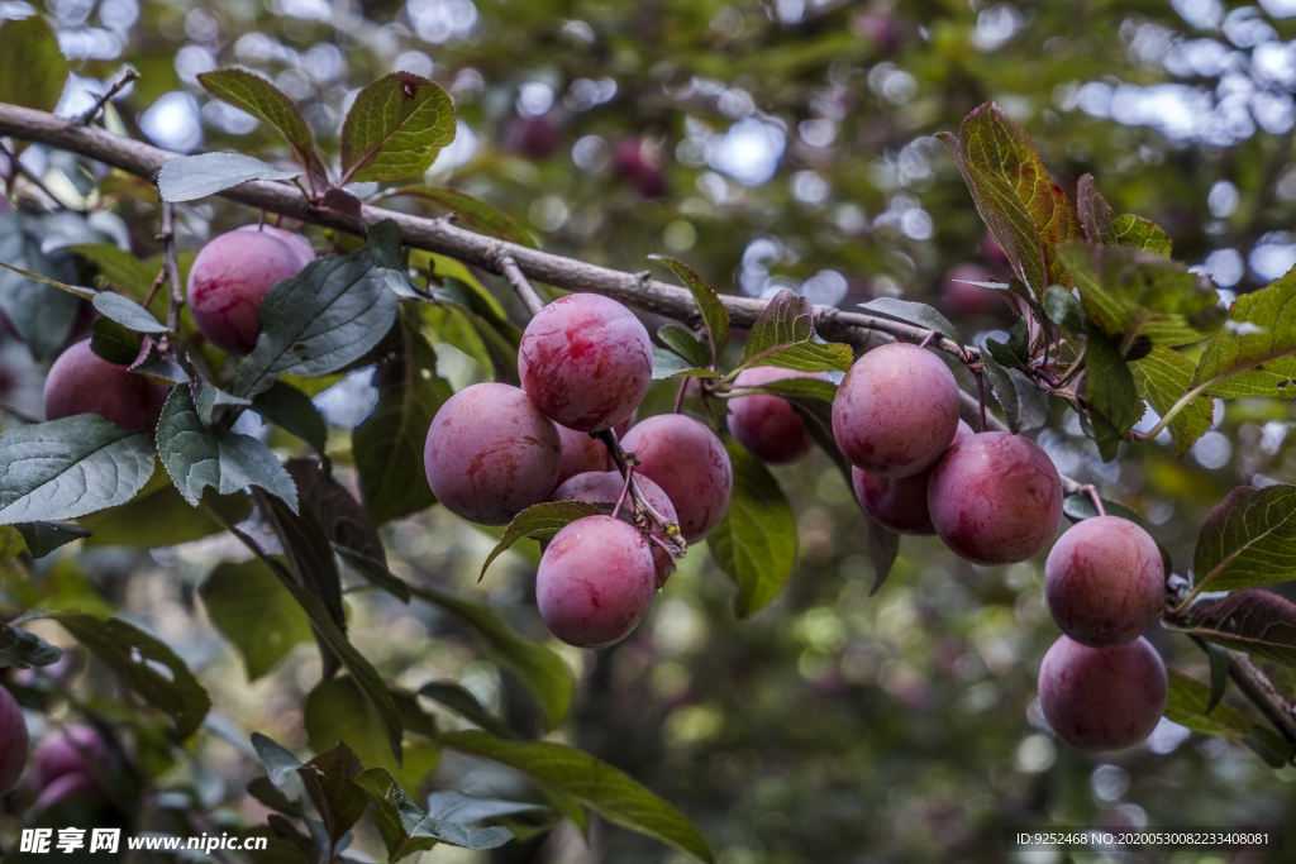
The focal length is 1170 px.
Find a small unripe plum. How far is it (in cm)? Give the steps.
Position in the image: (491, 453)
Edge pixels: (487, 383), (495, 524)
Apparent span = √((495 - 487)² + (524 - 383)²) = 141 px
Real span ≈ 3.2 cm
Depth = focal length × real span / apparent span = 1170 × 3.2 / 141 = 26.6 cm
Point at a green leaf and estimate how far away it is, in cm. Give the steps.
Position in the image: (400, 429)
Edge pixels: (382, 523), (417, 325)
Apparent span = √((417 - 382)² + (523 - 325)²) = 201 px
Real span ≈ 6.0 cm
Depth = focal length × real span / apparent span = 1170 × 6.0 / 201 = 34.9 cm
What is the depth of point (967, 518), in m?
0.272
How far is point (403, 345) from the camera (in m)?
0.343
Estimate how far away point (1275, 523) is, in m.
0.282
